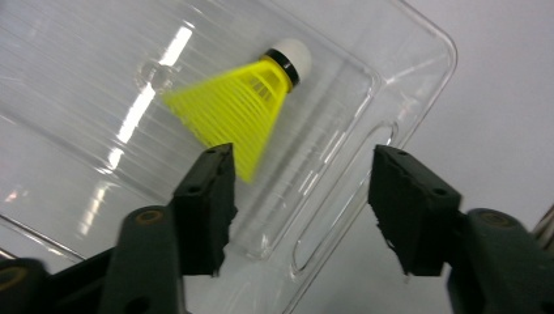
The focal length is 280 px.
<question>Which of the yellow shuttlecock located at column 244, row 101 and the surface at column 488, row 156 is at the greater distance from the camera?</question>
<answer>Of the yellow shuttlecock located at column 244, row 101 and the surface at column 488, row 156, the more remote from the camera is the surface at column 488, row 156.</answer>
<question>Which of the surface at column 358, row 266 and the surface at column 152, row 49 is at the greater distance from the camera?</question>
<answer>Of the surface at column 358, row 266 and the surface at column 152, row 49, the more remote from the camera is the surface at column 358, row 266.</answer>
<question>So how far is the surface at column 358, row 266 from the yellow shuttlecock located at column 244, row 101 in mm?</question>
<answer>Going straight from the surface at column 358, row 266 to the yellow shuttlecock located at column 244, row 101 covers 145 millimeters.</answer>
<question>Estimate how far from the lens the surface at column 167, row 166 is. [mm]</question>
<answer>The range from the camera to the surface at column 167, row 166 is 186 millimeters.</answer>
<question>Estimate depth: the surface at column 119, row 157. [mm]</question>
<answer>From the viewpoint of this photo, the surface at column 119, row 157 is 184 millimeters away.</answer>
<question>Compute the depth of the surface at column 408, row 59 in camera coordinates. [mm]</question>
<answer>Judging by eye, the surface at column 408, row 59 is 184 millimeters from the camera.</answer>
<question>In this picture, how far from the camera is the surface at column 264, row 149 in mm?</question>
<answer>The estimated depth of the surface at column 264, row 149 from the camera is 188 millimeters.</answer>
